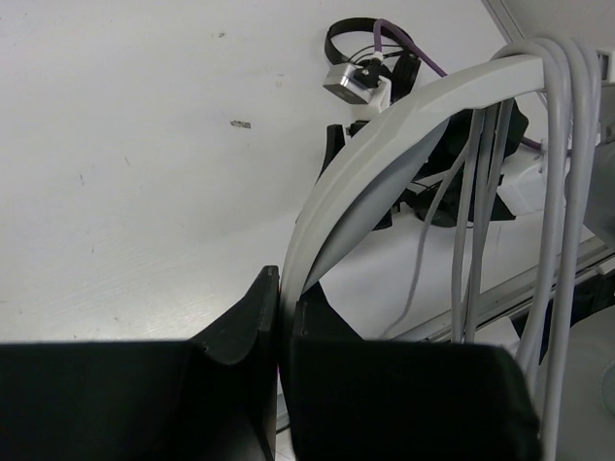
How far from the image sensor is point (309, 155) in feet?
1.968

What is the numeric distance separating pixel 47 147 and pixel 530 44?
602mm

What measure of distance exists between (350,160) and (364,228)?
2.3cm

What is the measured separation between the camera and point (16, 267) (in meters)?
0.480

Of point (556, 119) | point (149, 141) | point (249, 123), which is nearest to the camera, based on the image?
point (556, 119)

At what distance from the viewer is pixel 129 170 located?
54.1cm

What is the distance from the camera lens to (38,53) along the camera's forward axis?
22.10 inches

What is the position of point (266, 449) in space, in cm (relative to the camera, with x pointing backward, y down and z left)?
(-8.4, 4.9, 0.9)

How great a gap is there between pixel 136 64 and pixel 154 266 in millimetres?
319

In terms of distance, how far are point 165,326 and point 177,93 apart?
347mm

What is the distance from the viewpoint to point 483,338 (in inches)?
22.08

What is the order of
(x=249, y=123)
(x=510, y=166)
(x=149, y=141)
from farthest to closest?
1. (x=249, y=123)
2. (x=149, y=141)
3. (x=510, y=166)

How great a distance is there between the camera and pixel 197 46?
61.5 cm

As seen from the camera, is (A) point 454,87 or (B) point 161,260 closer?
(A) point 454,87

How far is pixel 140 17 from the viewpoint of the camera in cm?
60.9

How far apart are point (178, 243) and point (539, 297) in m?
0.480

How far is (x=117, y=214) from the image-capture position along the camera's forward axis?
521mm

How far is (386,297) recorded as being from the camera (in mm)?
560

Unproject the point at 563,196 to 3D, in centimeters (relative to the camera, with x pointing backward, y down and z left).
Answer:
(-10.7, -0.9, -7.2)

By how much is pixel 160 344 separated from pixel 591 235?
79.9 centimetres

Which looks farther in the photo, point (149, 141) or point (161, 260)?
point (149, 141)

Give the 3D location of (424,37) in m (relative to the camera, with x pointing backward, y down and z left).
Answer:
(-0.708, -0.358, -0.217)
